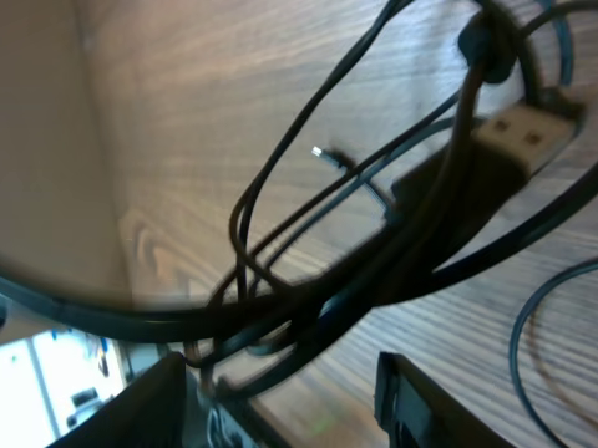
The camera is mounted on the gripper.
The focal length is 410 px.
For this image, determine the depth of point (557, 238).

16.6 cm, roughly.

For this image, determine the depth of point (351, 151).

24.4 cm, roughly.

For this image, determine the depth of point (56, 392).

222.0 cm, roughly.

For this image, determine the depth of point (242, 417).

43.8 cm, roughly.

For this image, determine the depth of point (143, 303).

75.9 cm, roughly.

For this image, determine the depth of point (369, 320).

26.7 cm, roughly.

